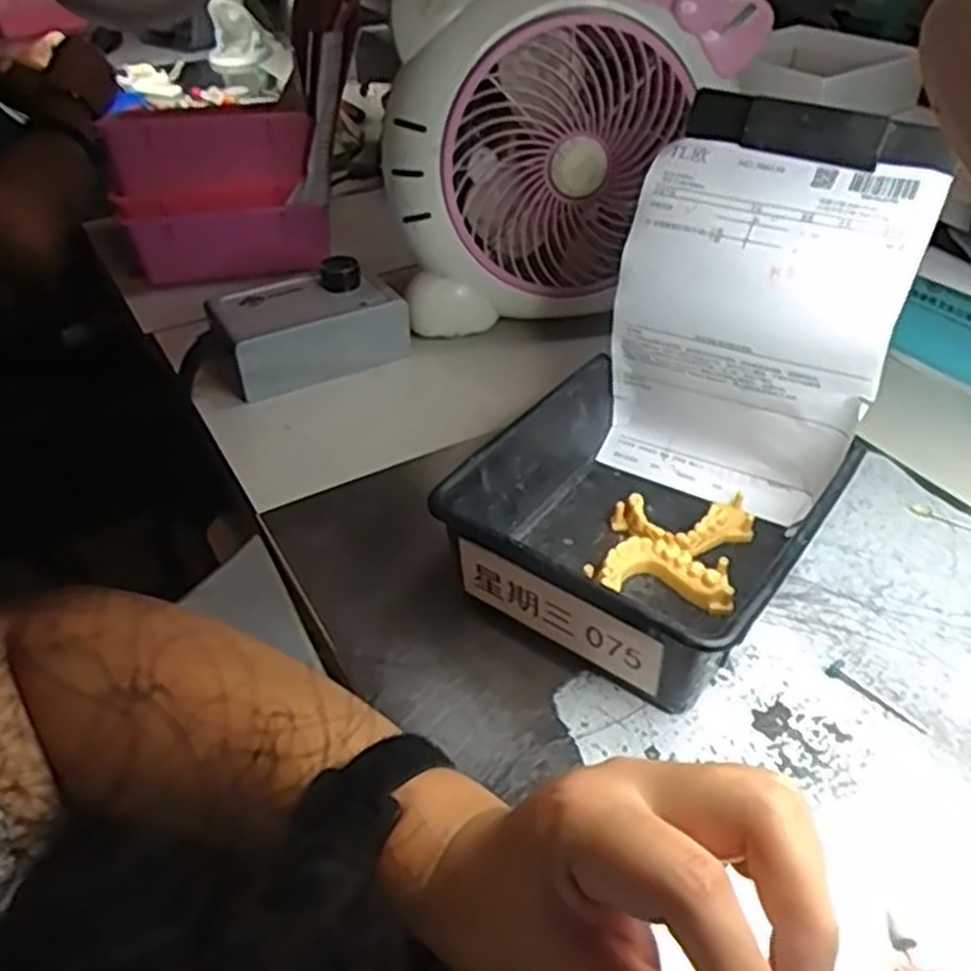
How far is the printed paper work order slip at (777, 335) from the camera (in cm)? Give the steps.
Opposite edges: (829, 107), (695, 497)
Physical size ~ 23.2 cm
Apparent size = sqrt((829 - 695)**2 + (497 - 107)**2) = 412 px
Focal length ~ 840 px
Distance from the camera = focal length * physical size / apparent size = 840 * 23.2 / 412 = 47.3 cm
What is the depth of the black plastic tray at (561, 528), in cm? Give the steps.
Opposite edges: (456, 467), (744, 638)
Physical size ~ 17.7 cm
Apparent size = sqrt((744 - 456)**2 + (638 - 467)**2) = 335 px
Distance from the camera = focal length * physical size / apparent size = 840 * 17.7 / 335 = 44.4 cm
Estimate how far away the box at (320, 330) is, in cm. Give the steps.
Opposite edges: (228, 351), (405, 301)
Physical size ~ 13.5 cm
Apparent size = sqrt((405 - 228)**2 + (351 - 301)**2) = 184 px
Distance from the camera = focal length * physical size / apparent size = 840 * 13.5 / 184 = 61.6 cm
